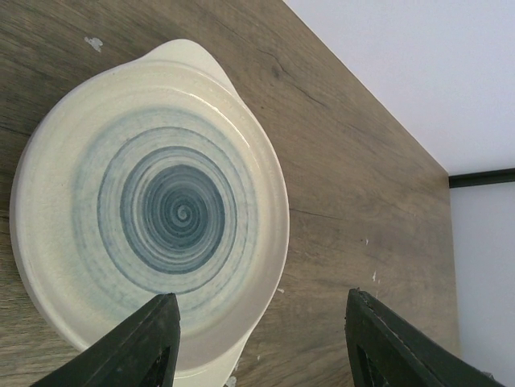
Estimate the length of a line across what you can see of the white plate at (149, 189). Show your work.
Real span ≈ 18.5 cm
Edge pixels: (23, 154), (286, 251)
Span in the image = sqrt((286 - 23)^2 + (251 - 154)^2) = 280 px
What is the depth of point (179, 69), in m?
0.20
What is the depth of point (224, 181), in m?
0.24
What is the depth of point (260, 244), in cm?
25.8
